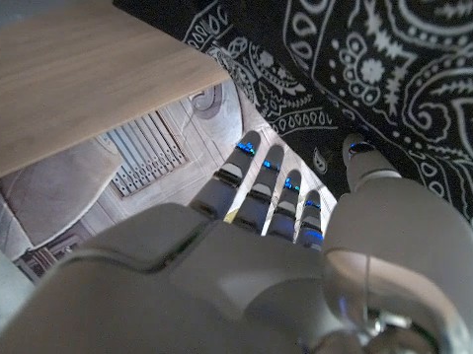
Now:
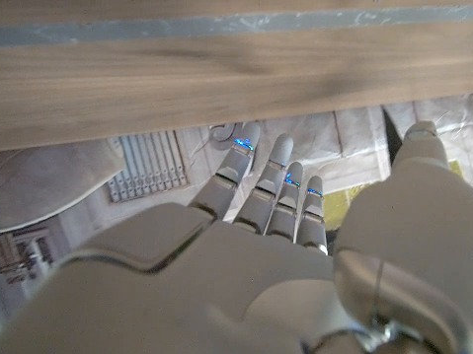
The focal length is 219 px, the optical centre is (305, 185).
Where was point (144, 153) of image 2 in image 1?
[136, 142]
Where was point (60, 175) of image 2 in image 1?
[67, 183]
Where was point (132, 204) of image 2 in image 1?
[143, 194]
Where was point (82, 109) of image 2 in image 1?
[60, 106]
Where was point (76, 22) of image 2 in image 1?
out of view
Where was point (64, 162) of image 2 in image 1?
[66, 170]
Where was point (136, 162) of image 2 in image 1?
[132, 153]
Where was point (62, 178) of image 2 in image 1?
[70, 187]
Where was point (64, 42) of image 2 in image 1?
[13, 21]
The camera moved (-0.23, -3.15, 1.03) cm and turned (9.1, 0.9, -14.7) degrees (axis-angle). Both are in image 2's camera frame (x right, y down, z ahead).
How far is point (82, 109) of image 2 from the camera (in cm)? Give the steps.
Match in image 1: (60, 106)
Lens distortion: small, but non-square pixels can throw off triangulation
Estimated depth ≈ 24.9 cm
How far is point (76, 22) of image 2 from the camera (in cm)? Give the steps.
Match in image 1: out of view, so can't triangulate
Estimated depth ≈ 13.5 cm
